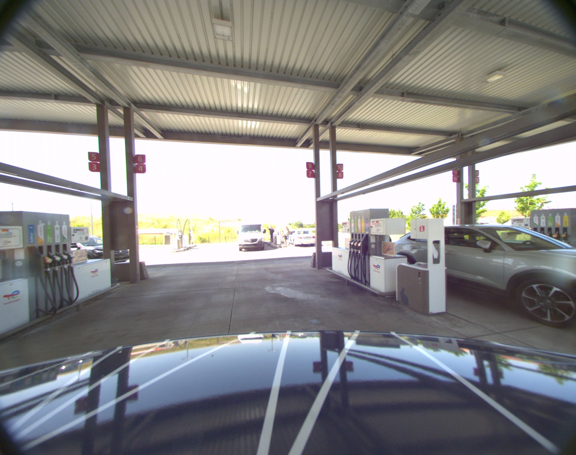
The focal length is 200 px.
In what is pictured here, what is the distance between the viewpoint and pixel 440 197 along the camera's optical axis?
28.5m

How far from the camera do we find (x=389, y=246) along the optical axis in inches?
189

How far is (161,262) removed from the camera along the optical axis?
1177 cm

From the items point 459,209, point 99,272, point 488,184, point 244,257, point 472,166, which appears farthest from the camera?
point 488,184

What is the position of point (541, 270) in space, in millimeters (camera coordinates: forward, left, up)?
(3016, -3755, -612)

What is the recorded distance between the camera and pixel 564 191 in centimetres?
624

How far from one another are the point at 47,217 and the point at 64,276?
210ft

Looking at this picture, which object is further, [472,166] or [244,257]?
[244,257]

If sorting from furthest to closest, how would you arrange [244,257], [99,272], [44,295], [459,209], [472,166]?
[244,257] > [459,209] > [99,272] > [44,295] > [472,166]

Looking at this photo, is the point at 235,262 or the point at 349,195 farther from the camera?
the point at 235,262

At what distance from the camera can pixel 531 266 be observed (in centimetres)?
316

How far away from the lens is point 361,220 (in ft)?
16.3

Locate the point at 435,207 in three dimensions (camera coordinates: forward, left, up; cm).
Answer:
(2845, -2053, 311)

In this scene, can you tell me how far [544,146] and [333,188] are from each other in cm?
561

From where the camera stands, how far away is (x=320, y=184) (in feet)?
25.0

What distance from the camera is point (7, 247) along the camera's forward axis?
3.16 m

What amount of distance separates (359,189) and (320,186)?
3093mm

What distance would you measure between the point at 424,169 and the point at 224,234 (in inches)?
1697

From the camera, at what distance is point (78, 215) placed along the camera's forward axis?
47.4m

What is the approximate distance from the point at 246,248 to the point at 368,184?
12.0m

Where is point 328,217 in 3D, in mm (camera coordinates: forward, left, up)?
(7973, -1560, 479)

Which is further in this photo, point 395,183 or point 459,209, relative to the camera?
point 459,209

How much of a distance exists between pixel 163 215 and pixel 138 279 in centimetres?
5284
